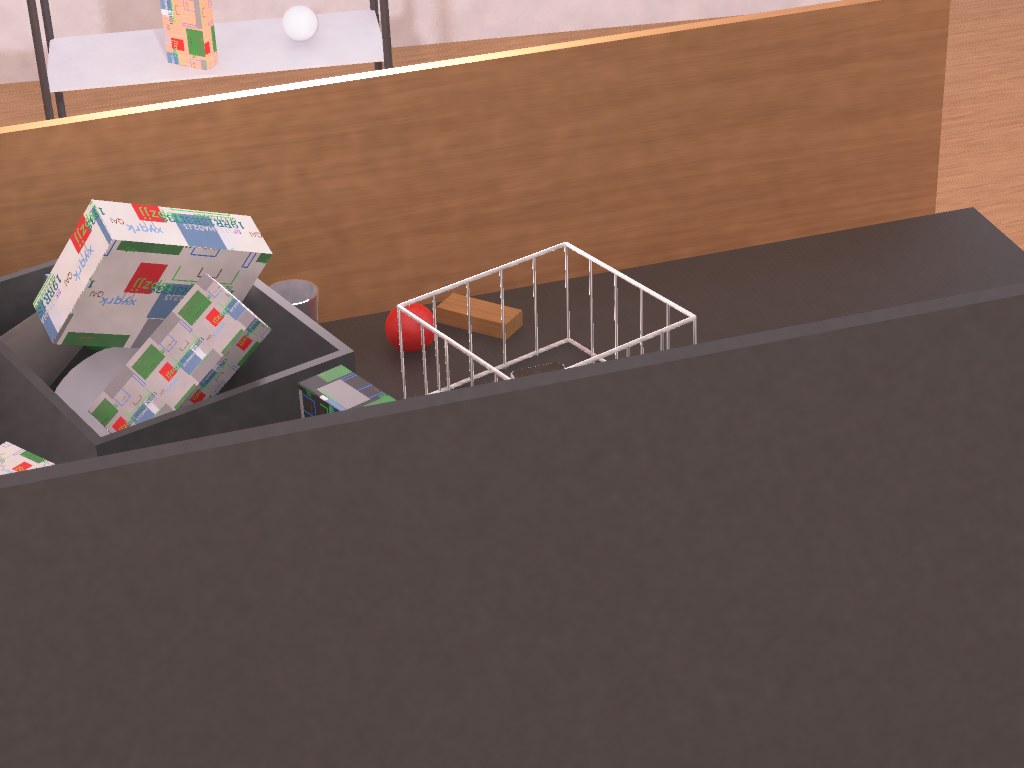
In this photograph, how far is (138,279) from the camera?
89.50 inches

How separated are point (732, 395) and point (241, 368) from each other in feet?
2.665

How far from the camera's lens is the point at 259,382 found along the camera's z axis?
220.5cm

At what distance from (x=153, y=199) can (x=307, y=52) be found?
149.6cm

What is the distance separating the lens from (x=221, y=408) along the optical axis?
85.94 inches

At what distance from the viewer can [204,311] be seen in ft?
7.251

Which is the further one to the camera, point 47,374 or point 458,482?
point 47,374

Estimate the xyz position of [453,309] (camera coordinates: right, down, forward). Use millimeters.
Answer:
(-75, -96, 2735)

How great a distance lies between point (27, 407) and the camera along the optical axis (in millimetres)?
2263

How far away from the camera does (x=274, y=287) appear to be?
104.60 inches

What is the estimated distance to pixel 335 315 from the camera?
9.563 ft

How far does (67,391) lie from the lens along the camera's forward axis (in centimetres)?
239.0

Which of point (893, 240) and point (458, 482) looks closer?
point (458, 482)

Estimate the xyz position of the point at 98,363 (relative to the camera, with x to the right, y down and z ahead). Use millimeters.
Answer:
(-470, -23, 2418)

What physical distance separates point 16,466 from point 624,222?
114.2 centimetres

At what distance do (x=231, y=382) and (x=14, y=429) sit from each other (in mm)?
302

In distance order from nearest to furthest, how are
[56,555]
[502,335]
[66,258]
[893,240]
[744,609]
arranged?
[56,555] < [744,609] < [66,258] < [502,335] < [893,240]
